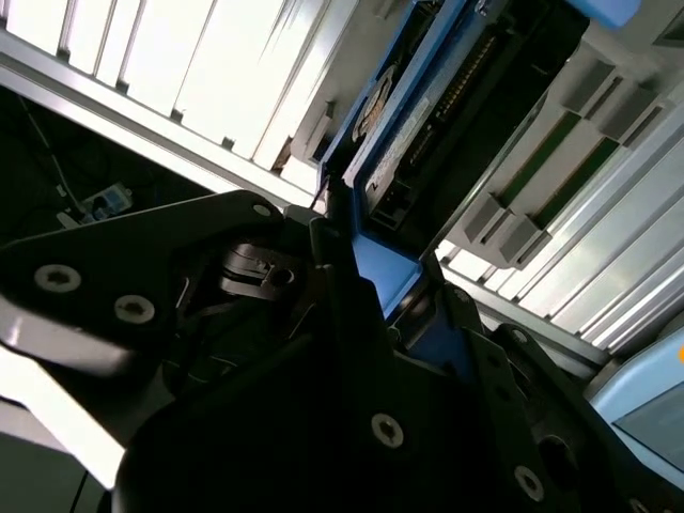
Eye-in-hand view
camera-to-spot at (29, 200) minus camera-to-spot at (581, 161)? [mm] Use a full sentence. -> The spot at (29, 200) is more remote from the camera than the spot at (581, 161) by 898 millimetres.
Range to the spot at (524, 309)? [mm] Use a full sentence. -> Seen from the camera, the spot at (524, 309) lies at a depth of 386 millimetres.
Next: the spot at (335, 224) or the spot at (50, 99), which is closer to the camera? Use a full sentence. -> Weighing the spot at (335, 224) against the spot at (50, 99) for camera distance, the nearer is the spot at (335, 224).
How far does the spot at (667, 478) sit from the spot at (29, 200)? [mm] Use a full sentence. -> Measured point to point, the spot at (29, 200) and the spot at (667, 478) are 1510 millimetres apart.
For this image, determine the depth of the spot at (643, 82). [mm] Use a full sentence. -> The distance between the lens and the spot at (643, 82) is 276 millimetres.
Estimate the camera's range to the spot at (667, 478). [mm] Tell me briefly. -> The spot at (667, 478) sits 457 millimetres from the camera.
